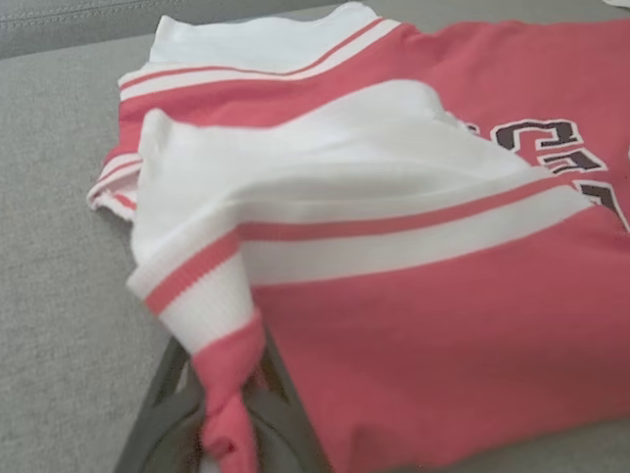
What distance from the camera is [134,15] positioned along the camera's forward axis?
1.522 ft

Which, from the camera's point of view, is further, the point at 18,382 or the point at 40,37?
the point at 40,37

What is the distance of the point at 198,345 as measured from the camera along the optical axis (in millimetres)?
82

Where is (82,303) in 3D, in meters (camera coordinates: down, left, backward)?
(0.023, 0.079, -0.159)

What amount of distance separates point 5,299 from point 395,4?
0.332 meters

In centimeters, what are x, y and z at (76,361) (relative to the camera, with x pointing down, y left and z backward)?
(3.9, 7.5, -14.4)

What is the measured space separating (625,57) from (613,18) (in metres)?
0.083

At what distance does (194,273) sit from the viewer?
0.086 meters

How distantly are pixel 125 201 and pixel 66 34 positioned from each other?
0.347 metres

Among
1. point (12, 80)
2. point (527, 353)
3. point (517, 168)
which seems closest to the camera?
point (527, 353)

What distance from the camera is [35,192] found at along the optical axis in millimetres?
194

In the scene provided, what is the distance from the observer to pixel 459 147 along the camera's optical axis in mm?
166

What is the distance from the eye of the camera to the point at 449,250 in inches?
5.25

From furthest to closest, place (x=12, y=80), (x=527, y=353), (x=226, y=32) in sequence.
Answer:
1. (x=226, y=32)
2. (x=12, y=80)
3. (x=527, y=353)

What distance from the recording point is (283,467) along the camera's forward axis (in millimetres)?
66

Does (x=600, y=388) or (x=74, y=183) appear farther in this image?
(x=74, y=183)

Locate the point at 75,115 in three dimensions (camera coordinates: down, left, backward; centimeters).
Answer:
(-6.1, 11.9, -23.9)

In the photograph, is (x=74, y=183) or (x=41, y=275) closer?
(x=41, y=275)

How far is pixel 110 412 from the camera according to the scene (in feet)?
0.444

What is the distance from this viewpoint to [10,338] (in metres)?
0.146

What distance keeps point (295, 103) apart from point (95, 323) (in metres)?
0.140

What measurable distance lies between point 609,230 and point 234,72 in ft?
0.558
